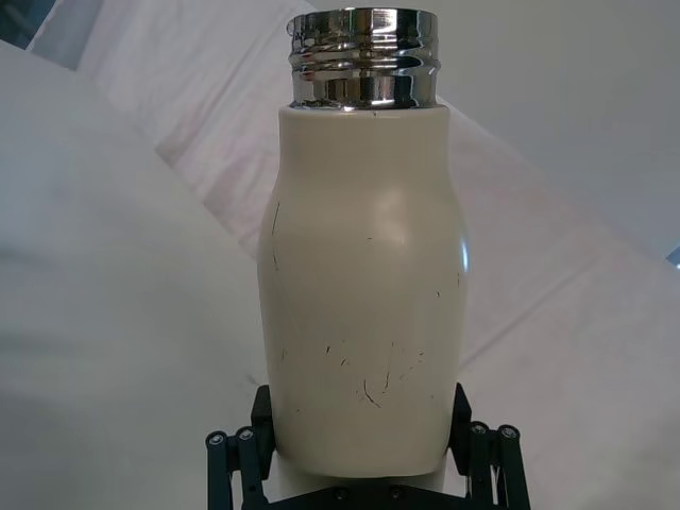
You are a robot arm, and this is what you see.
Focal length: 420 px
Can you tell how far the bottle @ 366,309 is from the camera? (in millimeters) 116 millimeters
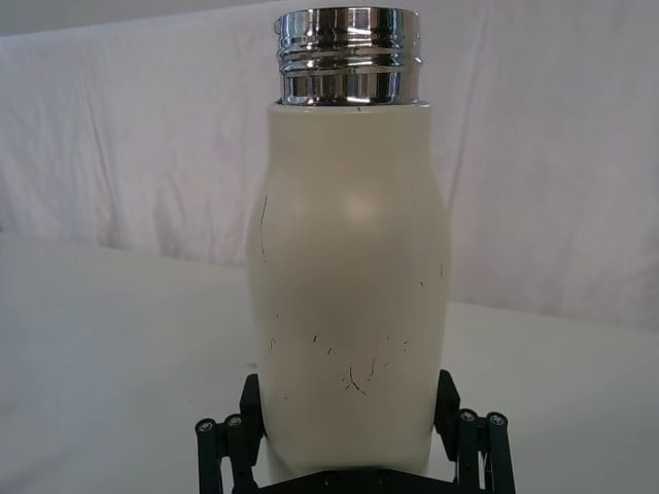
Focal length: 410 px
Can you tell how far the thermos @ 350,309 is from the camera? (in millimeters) 117 millimeters
